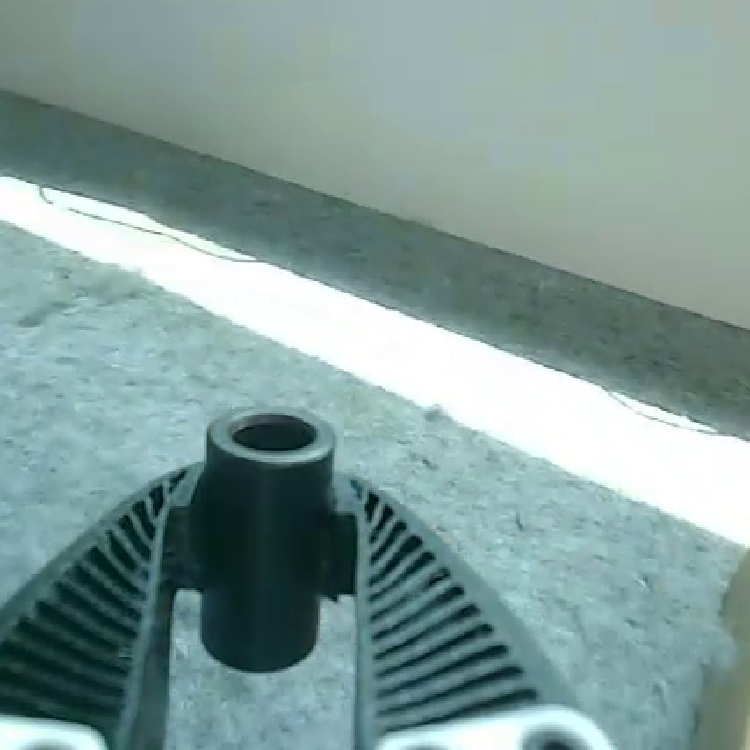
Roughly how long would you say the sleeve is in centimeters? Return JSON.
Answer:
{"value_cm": 3.9}
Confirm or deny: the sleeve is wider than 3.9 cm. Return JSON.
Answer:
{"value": false}
